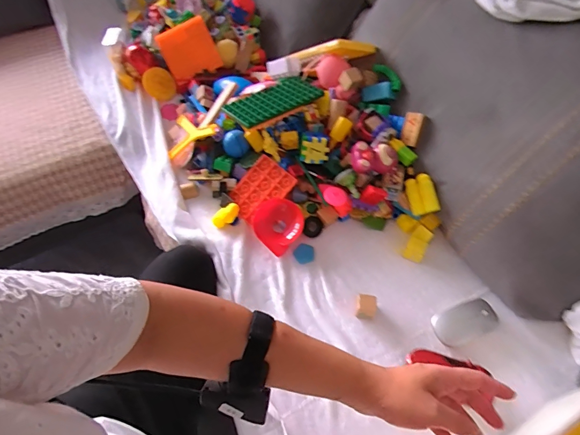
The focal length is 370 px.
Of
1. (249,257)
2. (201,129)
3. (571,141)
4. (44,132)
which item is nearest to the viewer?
(571,141)

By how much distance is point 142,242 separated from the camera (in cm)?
118.0

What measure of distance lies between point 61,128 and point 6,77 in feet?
1.03

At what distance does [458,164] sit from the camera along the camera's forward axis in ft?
2.06

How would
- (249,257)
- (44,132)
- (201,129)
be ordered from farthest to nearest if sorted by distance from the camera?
(44,132)
(201,129)
(249,257)

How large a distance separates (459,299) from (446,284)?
0.03m

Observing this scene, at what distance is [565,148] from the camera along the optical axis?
52.9 centimetres

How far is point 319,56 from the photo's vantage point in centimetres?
73.6

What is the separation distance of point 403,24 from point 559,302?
1.876 ft

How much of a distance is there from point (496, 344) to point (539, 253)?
159 mm

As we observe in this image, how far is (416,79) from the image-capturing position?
69.3 cm

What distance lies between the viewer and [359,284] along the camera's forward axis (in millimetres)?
652

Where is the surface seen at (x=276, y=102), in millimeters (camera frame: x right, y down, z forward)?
(-26, -222, 705)

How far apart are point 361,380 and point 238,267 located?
34.3 cm

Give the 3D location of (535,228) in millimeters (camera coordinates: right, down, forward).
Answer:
(381, 17, 570)

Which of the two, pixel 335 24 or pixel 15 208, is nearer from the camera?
pixel 15 208

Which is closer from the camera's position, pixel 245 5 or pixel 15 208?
pixel 15 208

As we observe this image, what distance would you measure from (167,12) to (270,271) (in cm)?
77.5

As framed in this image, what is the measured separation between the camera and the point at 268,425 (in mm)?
541

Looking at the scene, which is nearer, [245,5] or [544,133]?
[544,133]

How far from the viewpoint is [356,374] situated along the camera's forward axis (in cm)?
34.8

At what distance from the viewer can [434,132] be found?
2.155 ft

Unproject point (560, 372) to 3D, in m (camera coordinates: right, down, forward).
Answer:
(0.419, 0.239, 0.568)
